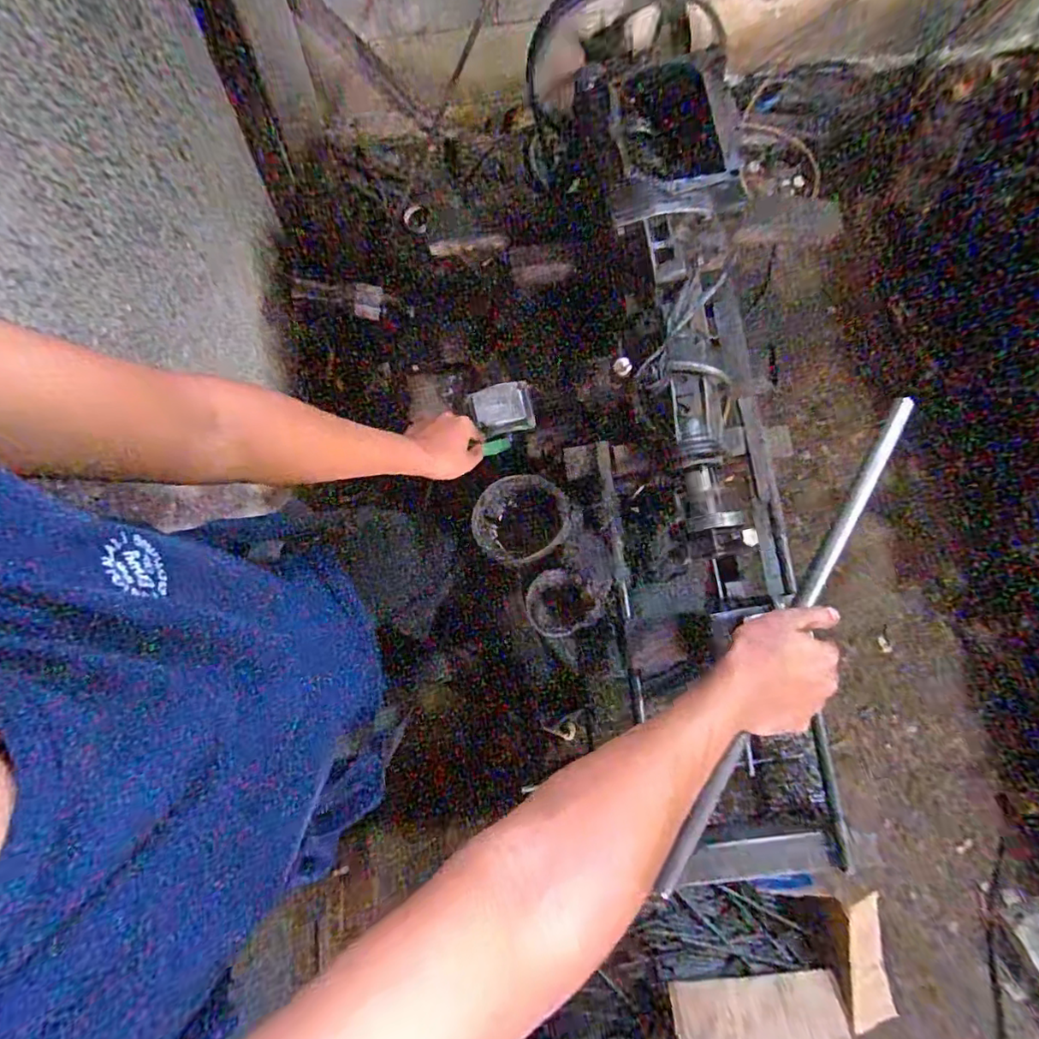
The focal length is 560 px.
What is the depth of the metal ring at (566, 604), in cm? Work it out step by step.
Edge pixels: (524, 604), (597, 604)
Real size ≈ 9.6 cm
Apparent size = 597 − 524 = 73 px
Distance from the camera = focal length × real size / apparent size = 560 × 9.6 / 73 = 73.6 cm
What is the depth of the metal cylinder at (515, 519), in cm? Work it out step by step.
Edge pixels: (470, 521), (570, 521)
Real size ≈ 13.3 cm
Apparent size = 570 − 470 = 100 px
Distance from the camera = focal length × real size / apparent size = 560 × 13.3 / 100 = 74.5 cm
